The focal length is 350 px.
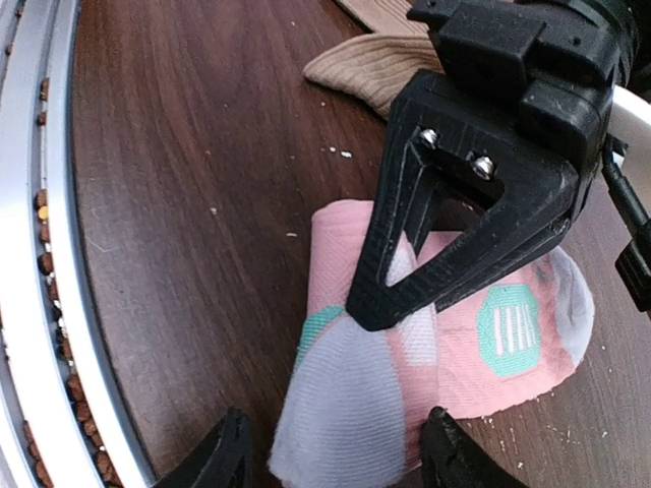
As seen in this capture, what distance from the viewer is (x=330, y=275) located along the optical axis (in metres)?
0.117

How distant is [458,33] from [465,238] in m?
0.056

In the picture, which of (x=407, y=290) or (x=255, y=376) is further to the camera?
(x=255, y=376)

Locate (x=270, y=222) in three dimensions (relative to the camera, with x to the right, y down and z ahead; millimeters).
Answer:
(-25, -8, 142)

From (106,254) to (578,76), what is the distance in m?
0.163

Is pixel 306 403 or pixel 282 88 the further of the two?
pixel 282 88

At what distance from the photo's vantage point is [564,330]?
0.505 feet

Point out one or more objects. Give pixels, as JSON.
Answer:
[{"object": "metal rail", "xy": [18, 254]}]

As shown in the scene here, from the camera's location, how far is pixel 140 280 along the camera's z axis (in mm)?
117

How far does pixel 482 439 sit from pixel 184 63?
0.245 m

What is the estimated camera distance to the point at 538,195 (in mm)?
74

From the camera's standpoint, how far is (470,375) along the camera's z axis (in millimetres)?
138

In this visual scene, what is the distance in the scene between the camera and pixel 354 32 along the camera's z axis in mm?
202

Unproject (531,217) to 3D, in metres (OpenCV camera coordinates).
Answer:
(0.050, -0.006, 0.076)

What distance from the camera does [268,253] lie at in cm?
13.7

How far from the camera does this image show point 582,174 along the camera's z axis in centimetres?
7.5

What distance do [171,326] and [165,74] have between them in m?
0.123

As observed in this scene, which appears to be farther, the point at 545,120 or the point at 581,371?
the point at 581,371
